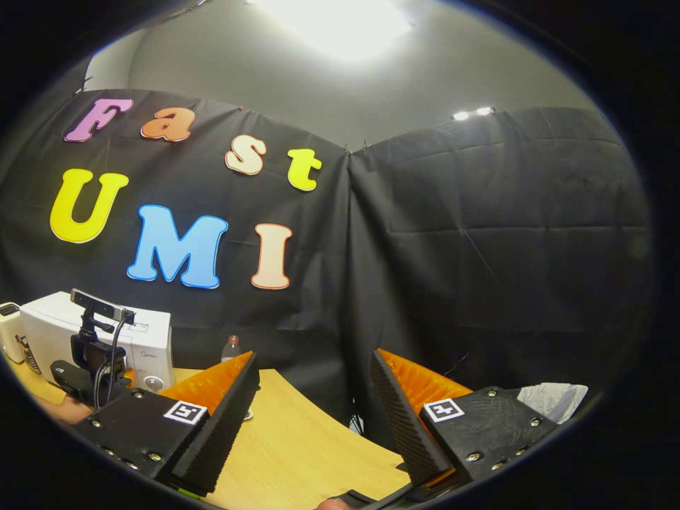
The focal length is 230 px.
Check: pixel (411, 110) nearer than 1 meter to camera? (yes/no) No
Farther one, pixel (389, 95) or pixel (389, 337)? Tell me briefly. Pixel (389, 95), by depth.
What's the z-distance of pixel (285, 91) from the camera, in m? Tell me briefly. Approximately 1.43 meters.
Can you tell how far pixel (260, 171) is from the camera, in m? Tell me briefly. Around 0.91 meters.
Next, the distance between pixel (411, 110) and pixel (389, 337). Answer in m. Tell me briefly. ~2.17 meters
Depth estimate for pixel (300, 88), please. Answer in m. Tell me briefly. 1.45 meters, roughly.
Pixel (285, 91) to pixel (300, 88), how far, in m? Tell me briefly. Around 0.14 meters, point to point.
